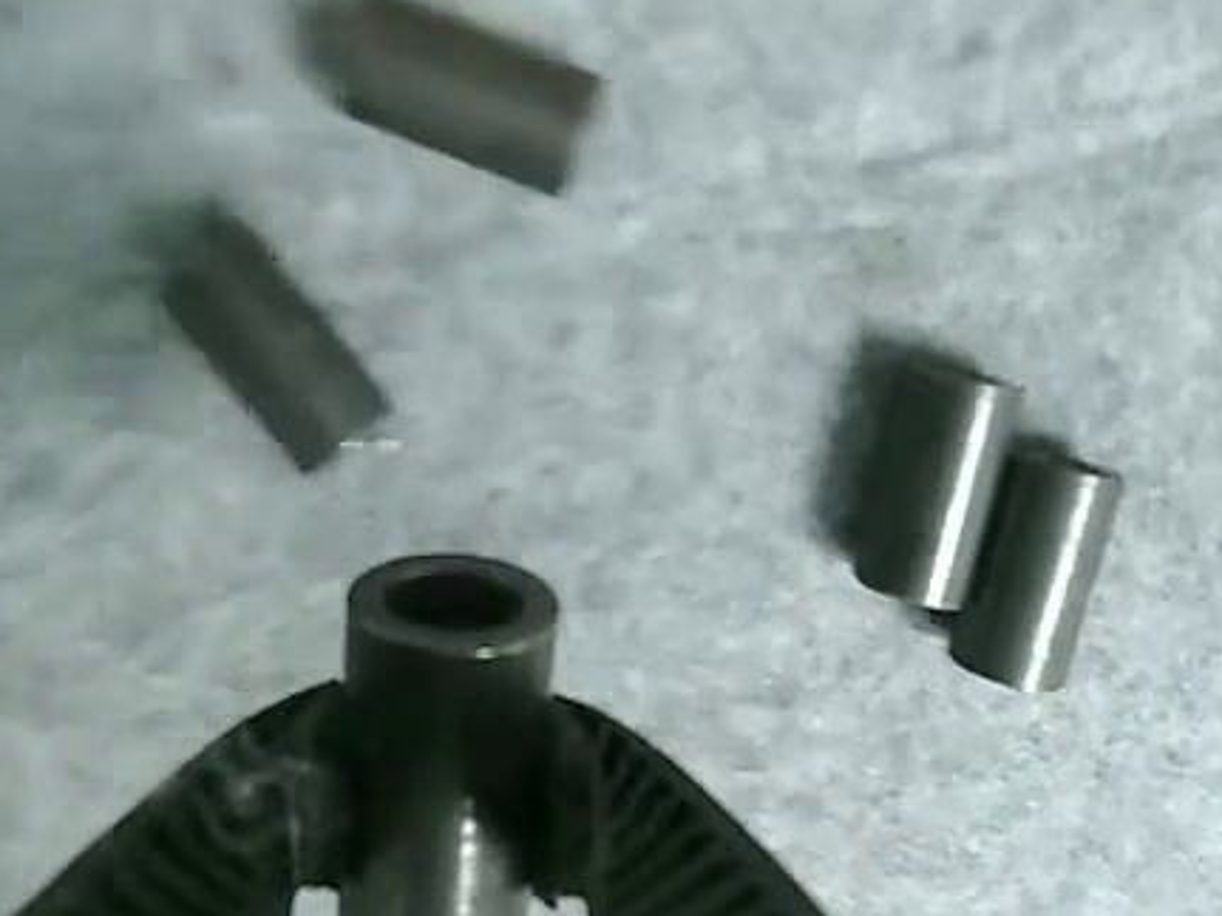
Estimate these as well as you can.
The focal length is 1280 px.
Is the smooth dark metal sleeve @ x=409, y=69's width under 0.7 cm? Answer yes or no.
no

